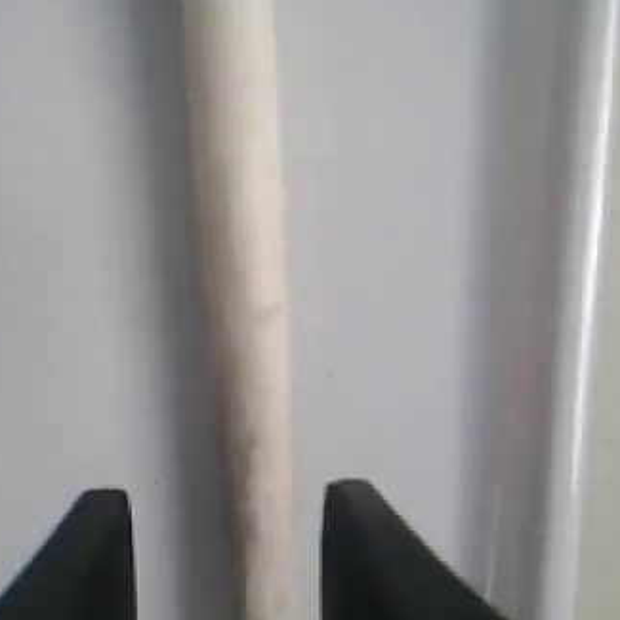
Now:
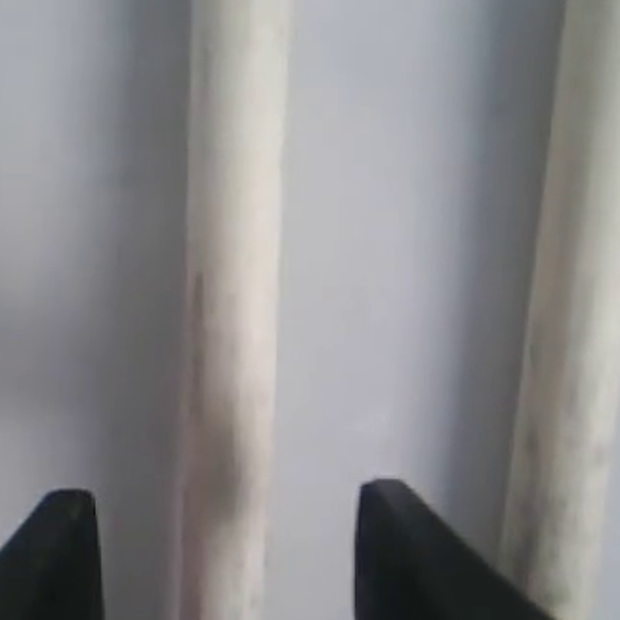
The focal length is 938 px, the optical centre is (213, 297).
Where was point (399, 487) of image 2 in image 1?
on the gripper
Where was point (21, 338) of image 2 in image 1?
out of view
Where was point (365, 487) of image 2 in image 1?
on the gripper
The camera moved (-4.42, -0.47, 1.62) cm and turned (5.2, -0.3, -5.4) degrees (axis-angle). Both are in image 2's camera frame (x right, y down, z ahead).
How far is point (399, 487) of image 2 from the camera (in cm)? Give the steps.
Match in image 1: it moves with the camera, so can't triangulate
Depth by eye: about 11.4 cm
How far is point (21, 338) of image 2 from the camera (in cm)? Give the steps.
Match in image 1: out of view, so can't triangulate
Depth by eye: about 16.1 cm
